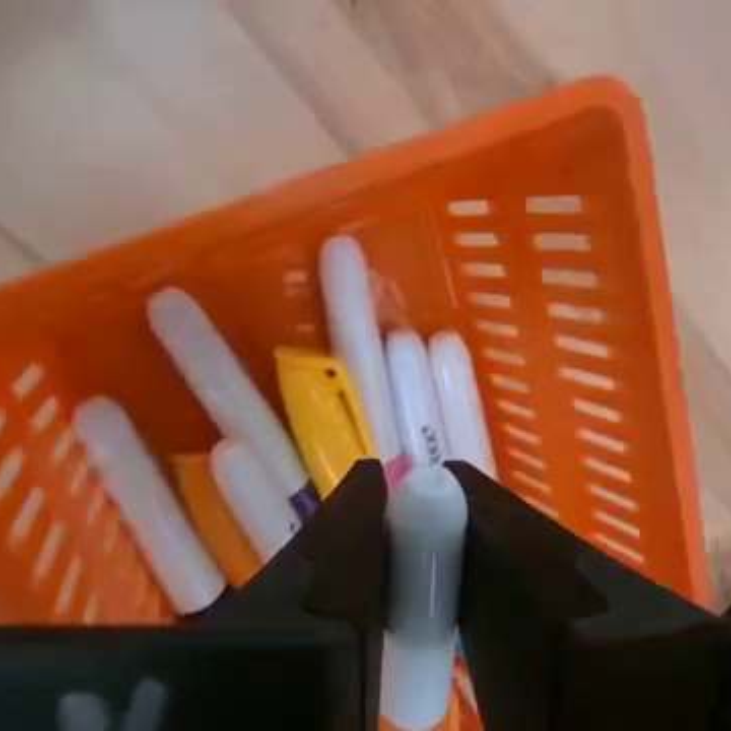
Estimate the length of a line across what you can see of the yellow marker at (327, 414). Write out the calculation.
Actual span ≈ 1.5 cm
Endpoints: (292, 425), (360, 405)
Apparent span = sqrt((360 - 292)^2 + (425 - 405)^2) = 71 px
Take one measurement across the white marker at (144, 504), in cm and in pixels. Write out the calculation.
Actual span ≈ 1.1 cm
Endpoints: (124, 516), (170, 490)
Apparent span = sqrt((170 - 124)^2 + (516 - 490)^2) = 53 px
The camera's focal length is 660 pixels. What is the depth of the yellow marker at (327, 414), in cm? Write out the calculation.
Depth = focal length * actual span / apparent span = 660 * 1.5 / 71 = 13.9 cm
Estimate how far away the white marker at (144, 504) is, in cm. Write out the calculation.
Depth = focal length * actual span / apparent span = 660 * 1.1 / 53 = 13.7 cm
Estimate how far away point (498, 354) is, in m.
0.15
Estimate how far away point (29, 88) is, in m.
0.12
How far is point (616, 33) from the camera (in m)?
0.16
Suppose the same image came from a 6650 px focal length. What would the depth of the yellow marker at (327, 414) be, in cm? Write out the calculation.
Depth = focal length * actual span / apparent span = 6650 * 1.5 / 71 = 140.5 cm
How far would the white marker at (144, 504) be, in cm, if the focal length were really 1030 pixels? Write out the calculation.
Depth = focal length * actual span / apparent span = 1030 * 1.1 / 53 = 21.4 cm
